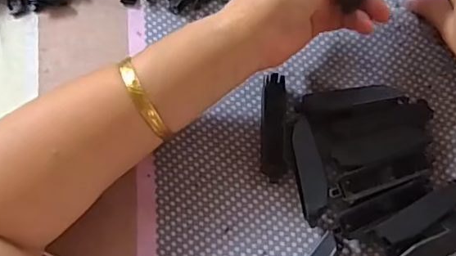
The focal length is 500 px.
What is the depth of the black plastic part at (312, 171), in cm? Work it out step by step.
Opposite edges: (296, 119), (318, 225)
Physical size ≈ 7.5 cm
Size in the image = √((318 - 296)² + (225 - 119)²) = 108 px
Depth = focal length × physical size / size in the image = 500 × 7.5 / 108 = 34.7 cm
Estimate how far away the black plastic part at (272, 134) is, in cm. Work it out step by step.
Opposite edges: (272, 72), (274, 182)
Physical size ≈ 7.8 cm
Size in the image = √((274 - 272)² + (182 - 72)²) = 110 px
Depth = focal length × physical size / size in the image = 500 × 7.8 / 110 = 35.5 cm
